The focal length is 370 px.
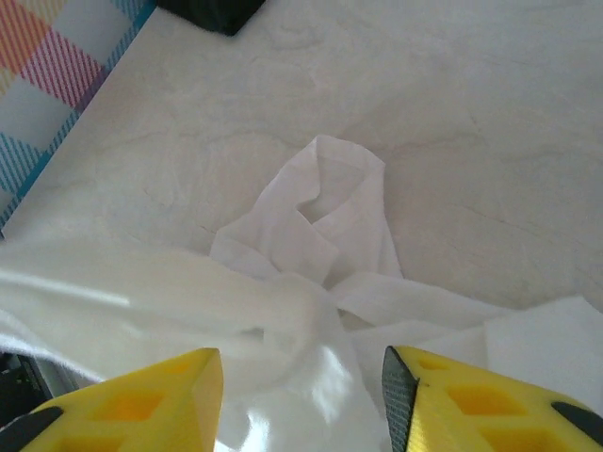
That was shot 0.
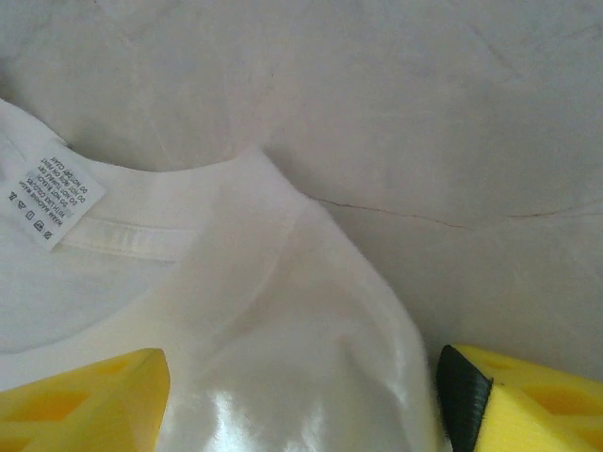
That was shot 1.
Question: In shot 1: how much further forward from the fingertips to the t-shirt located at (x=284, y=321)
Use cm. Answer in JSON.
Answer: {"value_cm": 1.0}

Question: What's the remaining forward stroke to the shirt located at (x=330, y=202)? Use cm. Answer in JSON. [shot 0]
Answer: {"value_cm": 23.8}

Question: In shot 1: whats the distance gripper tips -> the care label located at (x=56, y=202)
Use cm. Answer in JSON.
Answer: {"value_cm": 10.6}

